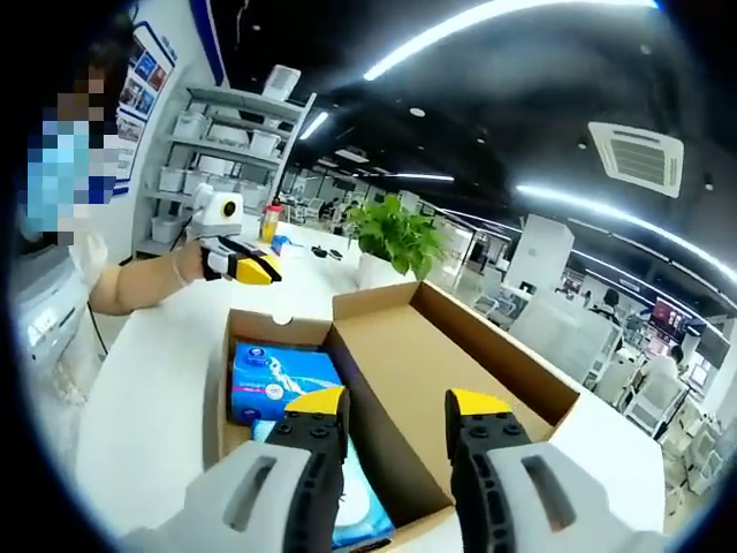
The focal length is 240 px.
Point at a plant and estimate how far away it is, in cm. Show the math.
Position in the image: (403, 239)
Endpoints: (355, 208), (434, 258)
Size in pixels = √((434 - 355)² + (258 - 208)²) = 93 px
True size ≈ 31.6 cm
Depth = focal length · true size / size in pixels = 240 · 31.6 / 93 = 81.5 cm
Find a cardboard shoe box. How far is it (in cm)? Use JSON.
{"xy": [403, 342], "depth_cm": 30.8}
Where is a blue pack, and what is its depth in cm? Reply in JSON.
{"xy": [272, 377], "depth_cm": 22.9}
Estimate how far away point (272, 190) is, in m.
2.016
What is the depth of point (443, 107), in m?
2.463
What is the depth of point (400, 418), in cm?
20.1
